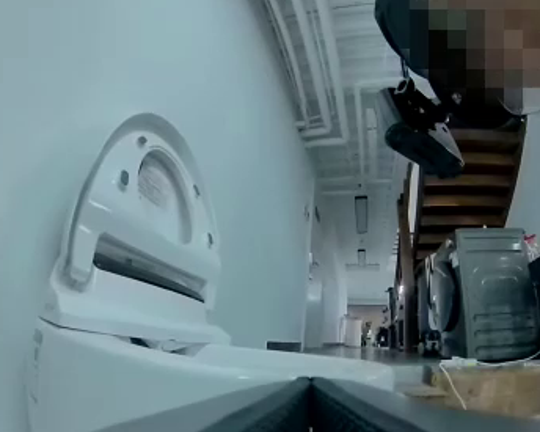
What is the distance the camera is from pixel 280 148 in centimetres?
196.0

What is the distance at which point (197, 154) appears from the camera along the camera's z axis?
980mm

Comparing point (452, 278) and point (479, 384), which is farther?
point (452, 278)

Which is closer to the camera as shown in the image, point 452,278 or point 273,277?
point 452,278

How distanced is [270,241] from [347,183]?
2.146 metres

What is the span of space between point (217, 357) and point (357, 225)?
413.7 centimetres

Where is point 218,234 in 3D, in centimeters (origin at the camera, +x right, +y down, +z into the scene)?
(-23.3, 8.2, 108.0)

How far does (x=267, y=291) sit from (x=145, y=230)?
1.178 m

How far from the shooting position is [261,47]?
5.570 ft

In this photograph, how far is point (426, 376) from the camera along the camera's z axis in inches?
34.57

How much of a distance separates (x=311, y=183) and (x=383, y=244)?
252.2 centimetres

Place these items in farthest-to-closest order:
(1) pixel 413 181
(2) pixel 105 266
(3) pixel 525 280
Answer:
(1) pixel 413 181 → (3) pixel 525 280 → (2) pixel 105 266

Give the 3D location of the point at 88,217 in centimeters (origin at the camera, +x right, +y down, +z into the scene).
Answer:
(-29.7, -0.7, 35.2)

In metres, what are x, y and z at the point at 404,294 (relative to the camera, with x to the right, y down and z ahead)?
(1.771, 1.006, 2.688)

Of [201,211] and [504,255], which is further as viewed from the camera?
[504,255]

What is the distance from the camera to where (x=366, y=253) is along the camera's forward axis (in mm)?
4349

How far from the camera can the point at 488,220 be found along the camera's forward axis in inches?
90.10

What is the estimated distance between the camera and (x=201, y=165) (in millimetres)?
1006

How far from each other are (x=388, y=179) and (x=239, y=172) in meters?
2.594

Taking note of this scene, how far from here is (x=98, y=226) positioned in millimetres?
362

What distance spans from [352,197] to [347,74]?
187.7cm

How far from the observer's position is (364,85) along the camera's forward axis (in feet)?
6.490

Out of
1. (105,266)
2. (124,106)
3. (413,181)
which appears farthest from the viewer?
(413,181)
